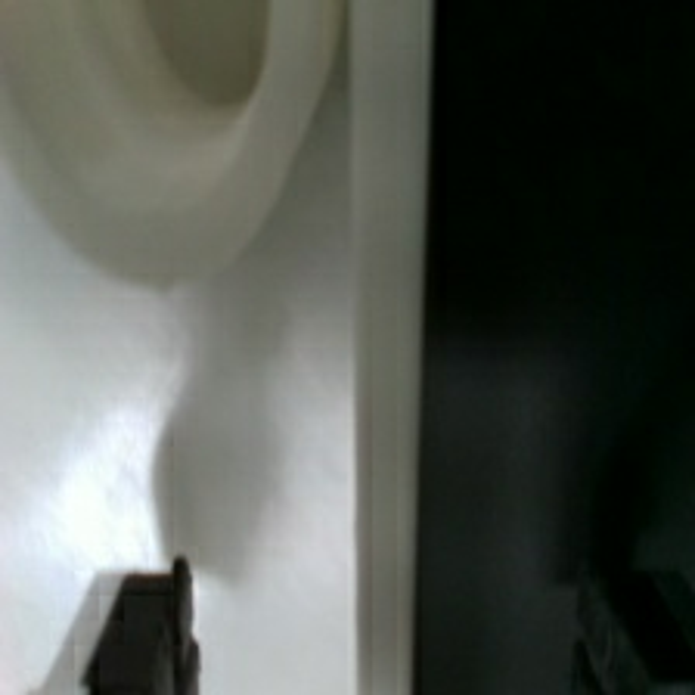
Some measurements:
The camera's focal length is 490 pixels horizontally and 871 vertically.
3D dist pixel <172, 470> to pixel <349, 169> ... 4.7 centimeters.
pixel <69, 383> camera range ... 8.9 centimeters.
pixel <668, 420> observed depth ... 8.2 centimeters.
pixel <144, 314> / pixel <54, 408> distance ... 2.2 centimeters.
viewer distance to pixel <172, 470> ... 9.3 centimeters.
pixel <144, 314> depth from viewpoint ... 8.5 centimeters.
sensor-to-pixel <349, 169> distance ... 7.6 centimeters.
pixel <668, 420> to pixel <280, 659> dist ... 7.7 centimeters.
